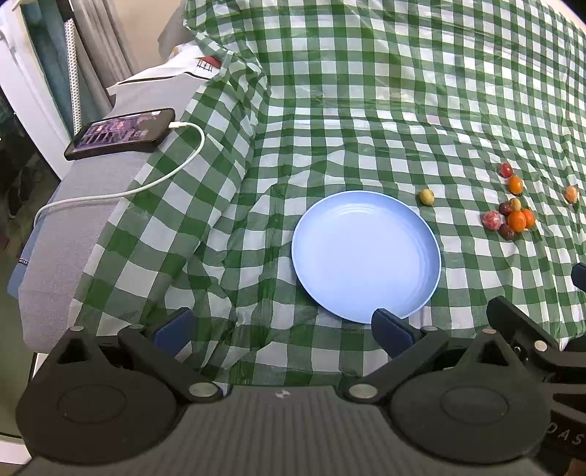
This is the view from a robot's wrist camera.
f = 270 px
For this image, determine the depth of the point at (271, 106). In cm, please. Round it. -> Estimated at 56cm.
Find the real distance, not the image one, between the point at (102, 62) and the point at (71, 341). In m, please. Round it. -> They're about 0.91m apart.
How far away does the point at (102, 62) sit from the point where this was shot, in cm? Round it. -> Somewhere near 55cm.
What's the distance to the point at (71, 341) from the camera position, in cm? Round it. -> I'd say 7cm.
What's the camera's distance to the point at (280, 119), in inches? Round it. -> Estimated at 21in.
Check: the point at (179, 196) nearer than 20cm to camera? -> Nope
